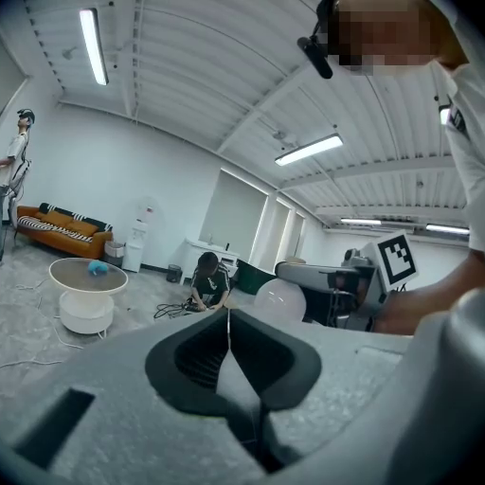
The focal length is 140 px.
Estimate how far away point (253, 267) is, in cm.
296.3
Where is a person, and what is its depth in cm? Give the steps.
Pixel: (208, 279)
Endpoints: (191, 279), (229, 288)
Apparent span = sqrt((229 - 191)^2 + (288 - 279)^2) = 39 px
Physical span: about 50.0 cm
Distance from the camera = focal length * physical span / apparent span = 140 * 50.0 / 39 = 179.5 cm
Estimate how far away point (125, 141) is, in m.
2.096
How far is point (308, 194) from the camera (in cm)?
373.6
